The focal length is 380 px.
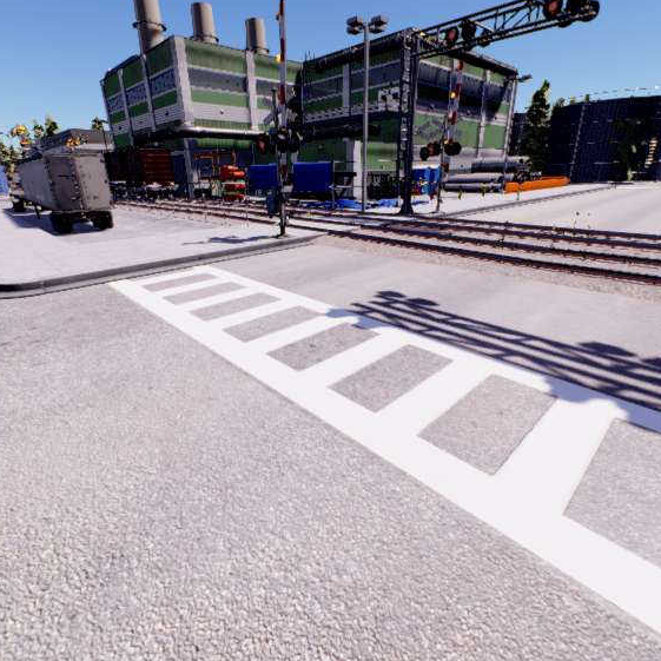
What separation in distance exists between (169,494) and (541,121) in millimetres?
83321

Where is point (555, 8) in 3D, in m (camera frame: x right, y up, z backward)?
(8.44, 12.08, -13.71)

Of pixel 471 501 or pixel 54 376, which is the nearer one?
pixel 471 501

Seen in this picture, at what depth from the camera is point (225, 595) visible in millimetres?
2642

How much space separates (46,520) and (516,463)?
423 cm

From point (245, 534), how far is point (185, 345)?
393cm

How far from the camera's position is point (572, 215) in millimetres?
22193

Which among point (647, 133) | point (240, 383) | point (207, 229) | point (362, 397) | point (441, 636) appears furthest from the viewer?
point (647, 133)

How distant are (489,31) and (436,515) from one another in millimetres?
20001

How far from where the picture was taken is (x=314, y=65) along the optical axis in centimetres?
4378

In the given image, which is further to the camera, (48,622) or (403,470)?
(403,470)

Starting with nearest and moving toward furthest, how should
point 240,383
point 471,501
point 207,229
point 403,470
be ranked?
point 471,501
point 403,470
point 240,383
point 207,229

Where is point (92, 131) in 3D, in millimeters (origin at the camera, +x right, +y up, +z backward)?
(-46018, 38555, -70481)

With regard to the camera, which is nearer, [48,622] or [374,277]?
[48,622]

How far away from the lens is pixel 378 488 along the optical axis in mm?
3479

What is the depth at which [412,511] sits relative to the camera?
325 centimetres

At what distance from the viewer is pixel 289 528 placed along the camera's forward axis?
3.11 metres

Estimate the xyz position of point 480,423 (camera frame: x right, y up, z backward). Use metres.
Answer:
(1.68, -1.04, -4.32)

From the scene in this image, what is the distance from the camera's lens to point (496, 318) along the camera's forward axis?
722cm

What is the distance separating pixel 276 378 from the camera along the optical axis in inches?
208

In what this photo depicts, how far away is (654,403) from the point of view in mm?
4630

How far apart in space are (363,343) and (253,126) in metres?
44.7

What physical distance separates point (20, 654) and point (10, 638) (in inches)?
6.3
